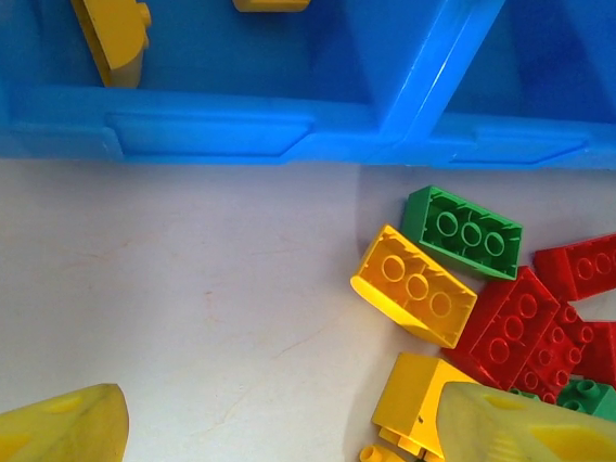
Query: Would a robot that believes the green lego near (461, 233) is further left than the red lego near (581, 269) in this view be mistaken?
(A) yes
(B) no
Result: B
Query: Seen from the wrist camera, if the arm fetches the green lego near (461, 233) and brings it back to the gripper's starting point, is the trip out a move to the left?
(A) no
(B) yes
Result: A
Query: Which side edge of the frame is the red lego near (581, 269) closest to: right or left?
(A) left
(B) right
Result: B
